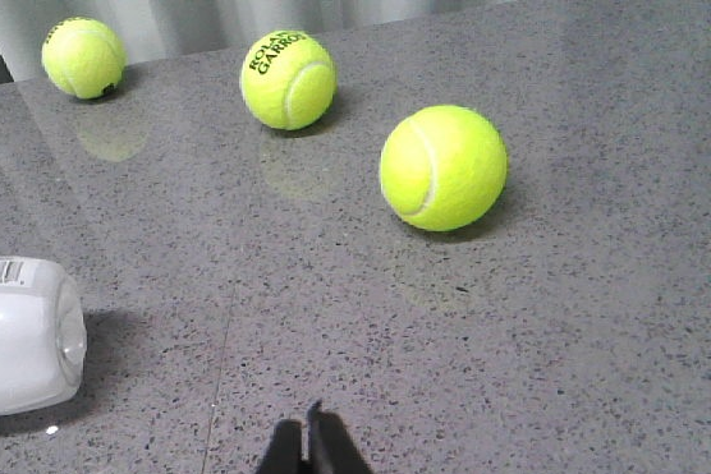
Query: Width across the plain yellow-green ball at (445, 162), please.
Result: 6.6 centimetres.
Query: How far away from the viewer does the plain yellow-green ball at (445, 162) sit?
Result: 31.7 centimetres.
